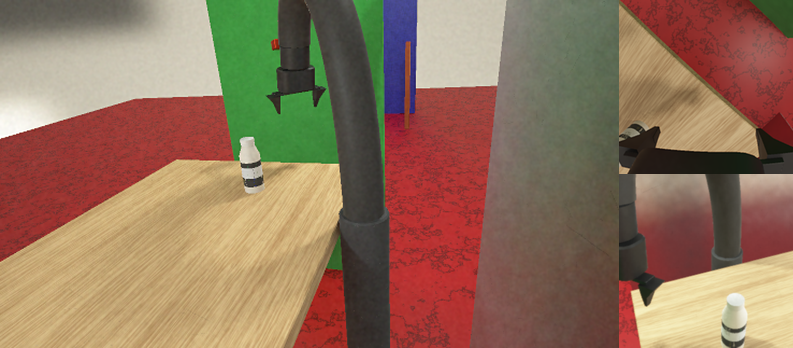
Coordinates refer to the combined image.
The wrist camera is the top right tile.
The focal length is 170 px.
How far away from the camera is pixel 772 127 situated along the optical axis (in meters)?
0.85

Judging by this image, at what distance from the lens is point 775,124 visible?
0.85 m

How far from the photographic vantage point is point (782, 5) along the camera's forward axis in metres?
0.53

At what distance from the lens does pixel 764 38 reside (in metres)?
0.81

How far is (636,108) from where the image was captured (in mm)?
324

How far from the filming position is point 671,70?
0.29m

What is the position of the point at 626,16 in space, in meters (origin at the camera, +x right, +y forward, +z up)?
(-0.157, 0.278, 0.132)

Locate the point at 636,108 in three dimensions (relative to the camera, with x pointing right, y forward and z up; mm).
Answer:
(-144, 323, -45)

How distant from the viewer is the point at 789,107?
35.15 inches

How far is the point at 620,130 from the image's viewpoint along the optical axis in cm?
34.6

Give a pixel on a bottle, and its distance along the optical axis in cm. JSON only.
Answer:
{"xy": [627, 133], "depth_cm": 27.7}
